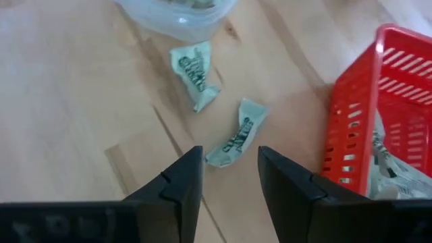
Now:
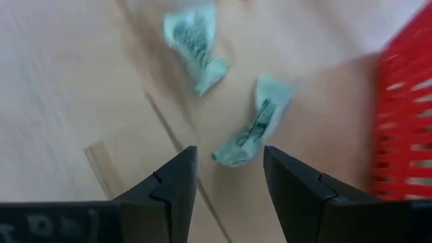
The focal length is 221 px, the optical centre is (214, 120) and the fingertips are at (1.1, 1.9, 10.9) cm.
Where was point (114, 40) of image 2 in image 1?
[129, 66]
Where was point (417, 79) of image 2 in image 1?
[359, 105]
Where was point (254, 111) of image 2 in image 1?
[237, 126]
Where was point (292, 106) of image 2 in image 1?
[265, 124]
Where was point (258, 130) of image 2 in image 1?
[239, 141]
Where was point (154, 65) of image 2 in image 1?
[161, 87]
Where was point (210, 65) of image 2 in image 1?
[205, 90]
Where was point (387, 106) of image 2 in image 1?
[335, 125]
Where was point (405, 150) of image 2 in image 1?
[341, 159]
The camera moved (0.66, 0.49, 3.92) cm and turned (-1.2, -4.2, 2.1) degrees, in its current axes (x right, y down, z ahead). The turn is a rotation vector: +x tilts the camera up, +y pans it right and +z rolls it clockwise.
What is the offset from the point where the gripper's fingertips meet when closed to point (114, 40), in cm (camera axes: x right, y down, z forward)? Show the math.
In image 1: (129, 66)
Lens distortion: small
With the camera's turn undone = (129, 66) rotated by (1.2, 4.2, -2.1) degrees = (145, 65)
Disparity in x = 145 - 114 = 31 px
Pixels from centre = 145 - 214 = -69 px
Depth = (focal length * move right - pixels from centre * move ahead) / disparity = (221 * 0.66 - (-69) * 3.92) / 31 = (145.86 - (-270.48)) / 31 = 416.34 / 31 = 13.4 cm
Right of the camera = (x - centre x) * depth / focal length = (114 - 214) * 13.4 / 221 = -6.1 cm
Down from the camera = (y - centre y) * depth / focal length = (40 - 120) * 13.4 / 221 = -4.9 cm
From the fingertips = (right, down, depth) - fingertips = (-6.1, -4.9, 13.4) - (1.1, 1.9, 10.9) = (-7.2, -6.8, 2.5) cm
Is that point where the fingertips would close? no
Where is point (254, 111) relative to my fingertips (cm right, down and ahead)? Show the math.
In image 1: (237, 126)
Lens distortion: small
With the camera's turn undone = (237, 126) rotated by (1.2, 4.2, -2.1) degrees = (254, 120)
Disparity in y = 120 - 111 = 9 px, too small to triangulate
Estimated depth ≈ 12.8 cm
Right of the camera = (x - centre x) * depth / focal length = (254 - 214) * 12.8 / 221 = 2.3 cm
Down from the camera = (y - centre y) * depth / focal length = (111 - 120) * 12.8 / 221 = -0.5 cm
From the fingertips = (right, down, depth) - fingertips = (2.3, -0.5, 12.8) - (1.1, 1.9, 10.9) = (1.2, -2.4, 1.9) cm
Is that point where the fingertips would close? no
